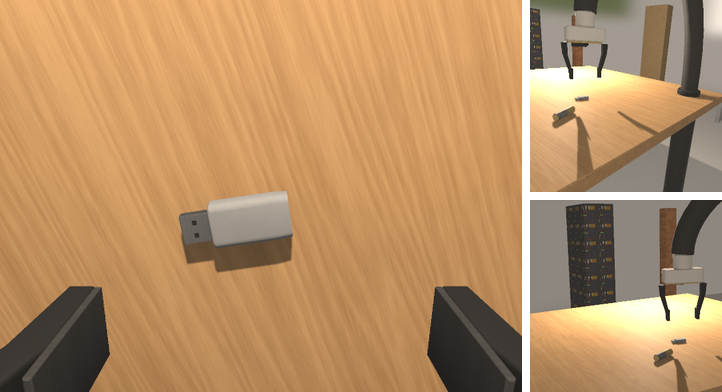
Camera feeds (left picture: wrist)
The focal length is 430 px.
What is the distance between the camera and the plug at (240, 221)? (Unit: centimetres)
16.5 cm
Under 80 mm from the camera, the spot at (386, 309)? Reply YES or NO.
NO
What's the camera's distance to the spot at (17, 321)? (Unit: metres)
0.189 m
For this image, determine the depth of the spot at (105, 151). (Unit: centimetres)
16.7 cm
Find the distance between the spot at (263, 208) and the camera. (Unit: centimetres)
16.3 cm
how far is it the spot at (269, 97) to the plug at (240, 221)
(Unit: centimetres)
4.9 cm
